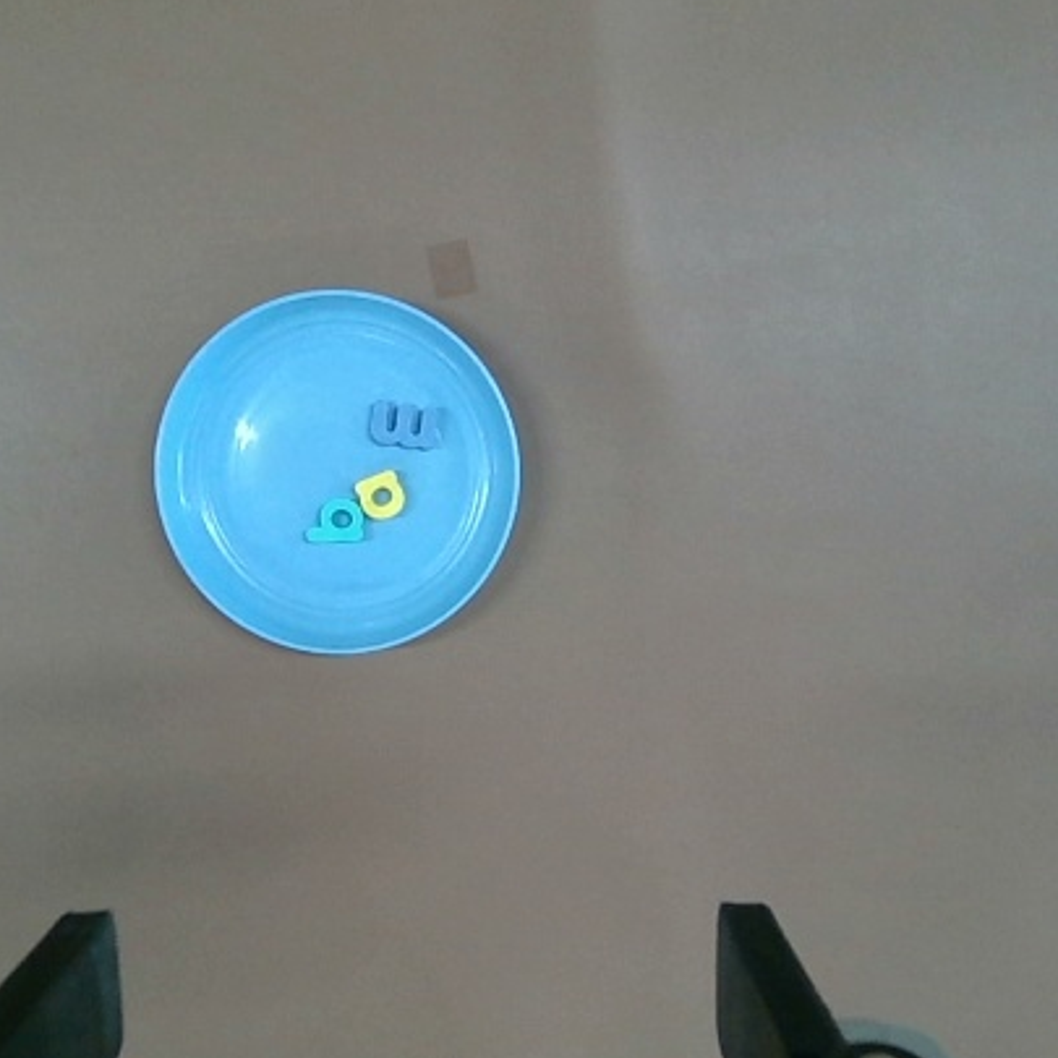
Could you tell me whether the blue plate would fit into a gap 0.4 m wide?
yes
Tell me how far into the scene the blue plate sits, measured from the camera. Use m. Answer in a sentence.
From the look of it, the blue plate is 0.570 m from the camera.
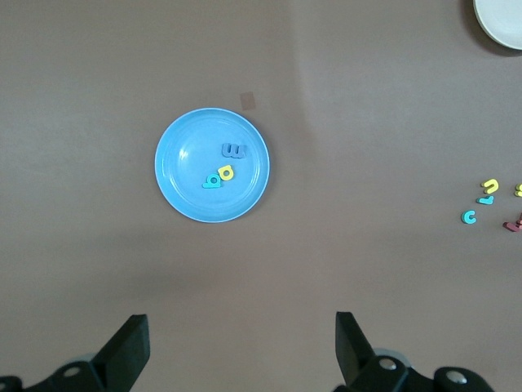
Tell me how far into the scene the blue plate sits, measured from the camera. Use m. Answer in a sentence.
From the look of it, the blue plate is 0.561 m from the camera.
